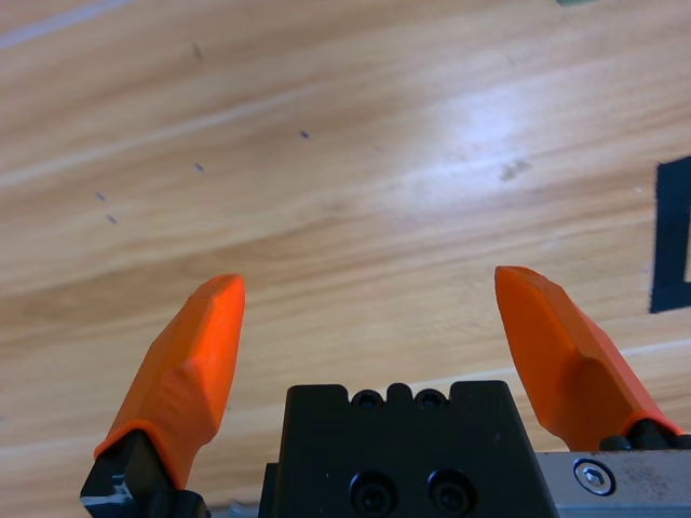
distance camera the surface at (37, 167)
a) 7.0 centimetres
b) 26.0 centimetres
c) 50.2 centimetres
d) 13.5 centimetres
b) 26.0 centimetres

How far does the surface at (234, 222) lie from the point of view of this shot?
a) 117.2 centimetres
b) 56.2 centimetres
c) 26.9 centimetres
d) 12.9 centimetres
c) 26.9 centimetres

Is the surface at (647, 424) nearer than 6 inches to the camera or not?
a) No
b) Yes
b) Yes

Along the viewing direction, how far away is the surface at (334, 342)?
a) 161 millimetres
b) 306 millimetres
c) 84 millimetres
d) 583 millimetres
b) 306 millimetres

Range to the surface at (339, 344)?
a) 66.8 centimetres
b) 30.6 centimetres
b) 30.6 centimetres

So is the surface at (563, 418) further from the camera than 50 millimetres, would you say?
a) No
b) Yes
b) Yes

